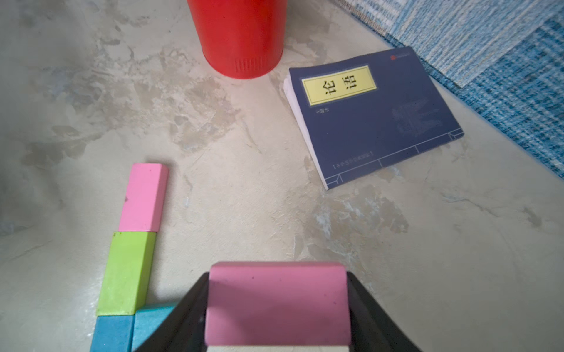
Q: the depth at the pink block at (277,302), in inches? Reply in plain English.
A: I'd say 3.5 inches.
Q: Is pixel (137,276) more in the foreground than pixel (399,64)?
A: Yes
Q: What's the length of the vector from pixel (132,48) to the pink block at (277,302), in inches? Reply in plain English.
A: 12.6 inches or so.
Q: Need depth of pixel (413,207) from the camera. Answer in inches. Reply in plain English.
A: It's roughly 8.6 inches from the lens.
